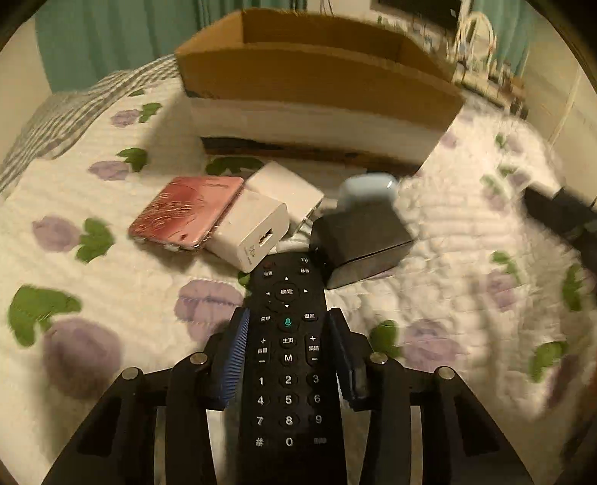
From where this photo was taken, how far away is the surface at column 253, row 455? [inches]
2.4
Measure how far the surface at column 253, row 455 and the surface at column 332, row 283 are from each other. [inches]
4.4
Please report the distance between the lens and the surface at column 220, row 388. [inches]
2.5
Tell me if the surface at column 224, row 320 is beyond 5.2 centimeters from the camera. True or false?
True
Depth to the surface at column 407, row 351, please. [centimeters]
12.3
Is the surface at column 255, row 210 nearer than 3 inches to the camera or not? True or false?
False
